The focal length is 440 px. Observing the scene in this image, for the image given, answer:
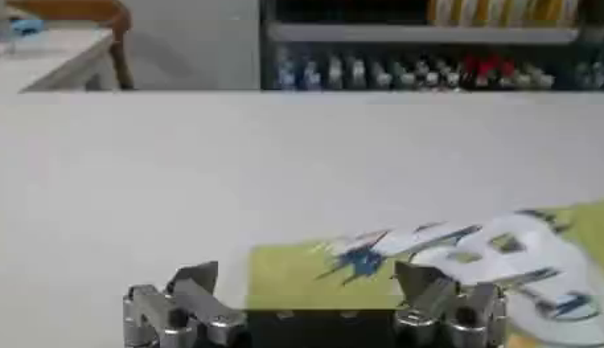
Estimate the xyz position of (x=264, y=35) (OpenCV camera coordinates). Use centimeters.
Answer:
(-9.9, -36.9, 114.7)

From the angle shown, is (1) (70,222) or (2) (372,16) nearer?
(1) (70,222)

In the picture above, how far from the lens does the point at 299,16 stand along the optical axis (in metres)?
1.262

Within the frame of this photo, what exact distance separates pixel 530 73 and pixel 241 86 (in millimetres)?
1108

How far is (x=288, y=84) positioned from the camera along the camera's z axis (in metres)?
1.329

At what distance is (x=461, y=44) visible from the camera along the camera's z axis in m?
1.450

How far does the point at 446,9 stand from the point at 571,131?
870 millimetres

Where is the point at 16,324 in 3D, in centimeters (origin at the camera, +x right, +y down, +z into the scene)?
(-16.4, 8.7, 24.4)

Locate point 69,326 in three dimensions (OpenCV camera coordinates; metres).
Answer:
(-0.134, 0.087, 0.245)

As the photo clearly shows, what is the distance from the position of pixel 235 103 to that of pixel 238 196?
0.212m

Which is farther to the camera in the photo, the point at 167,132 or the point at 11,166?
the point at 167,132

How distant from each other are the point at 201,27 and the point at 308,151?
4.934 ft

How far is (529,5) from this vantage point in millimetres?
1265

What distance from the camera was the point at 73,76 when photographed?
2.471 feet

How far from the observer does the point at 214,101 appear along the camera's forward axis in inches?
21.77

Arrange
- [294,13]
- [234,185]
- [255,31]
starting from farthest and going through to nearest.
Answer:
[255,31] > [294,13] > [234,185]

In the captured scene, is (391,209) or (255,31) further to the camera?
(255,31)

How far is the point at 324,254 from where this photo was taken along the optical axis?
30.4 cm

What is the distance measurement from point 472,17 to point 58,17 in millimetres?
1371

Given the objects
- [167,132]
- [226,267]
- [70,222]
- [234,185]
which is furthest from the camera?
[167,132]

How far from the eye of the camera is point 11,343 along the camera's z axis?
9.19 inches

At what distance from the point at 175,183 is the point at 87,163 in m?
0.098

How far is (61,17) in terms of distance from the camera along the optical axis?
1.480 m
